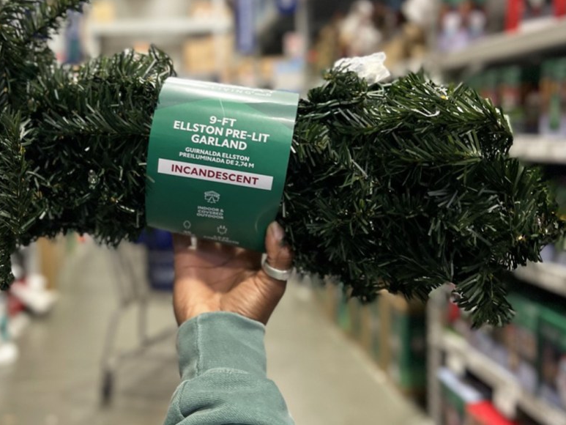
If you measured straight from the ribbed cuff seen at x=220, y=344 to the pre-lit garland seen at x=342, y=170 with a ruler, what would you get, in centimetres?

roughly 19.2 cm

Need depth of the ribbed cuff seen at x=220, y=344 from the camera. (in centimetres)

roughly 80.3 cm

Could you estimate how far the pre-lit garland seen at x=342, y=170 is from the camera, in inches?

roughly 30.6 in

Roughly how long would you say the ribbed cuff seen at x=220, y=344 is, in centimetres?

roughly 8.0 cm

